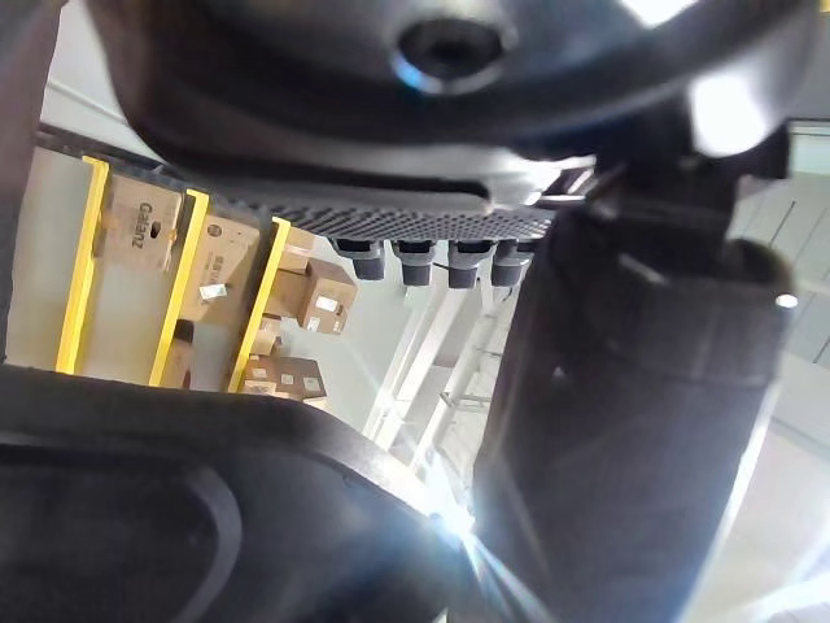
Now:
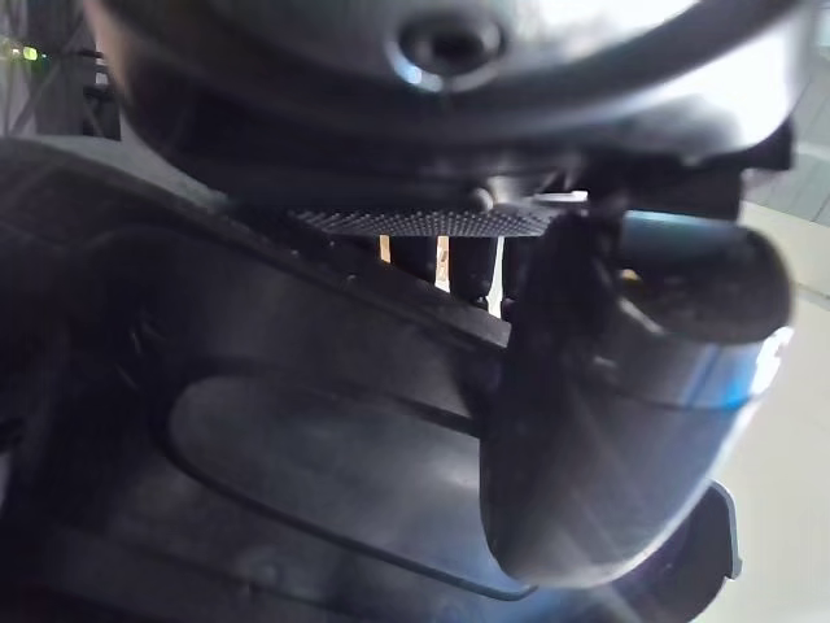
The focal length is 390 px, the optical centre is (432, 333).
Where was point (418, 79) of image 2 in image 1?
moved
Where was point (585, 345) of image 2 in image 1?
on the gripper
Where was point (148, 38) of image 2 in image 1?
on the gripper
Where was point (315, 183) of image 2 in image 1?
on the gripper
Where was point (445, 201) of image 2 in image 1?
on the gripper
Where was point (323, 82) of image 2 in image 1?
on the gripper
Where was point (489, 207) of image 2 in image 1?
on the gripper
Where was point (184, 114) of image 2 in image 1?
on the gripper
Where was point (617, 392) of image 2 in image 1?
on the gripper
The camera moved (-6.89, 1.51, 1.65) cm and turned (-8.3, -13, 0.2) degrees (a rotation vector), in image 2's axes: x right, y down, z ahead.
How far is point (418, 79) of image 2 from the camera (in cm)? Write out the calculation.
Match in image 1: it moved, so can't triangulate
Depth by eye ≈ 4.7 cm
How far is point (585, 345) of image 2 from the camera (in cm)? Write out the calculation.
Match in image 1: it moves with the camera, so can't triangulate
Depth by eye ≈ 4.8 cm
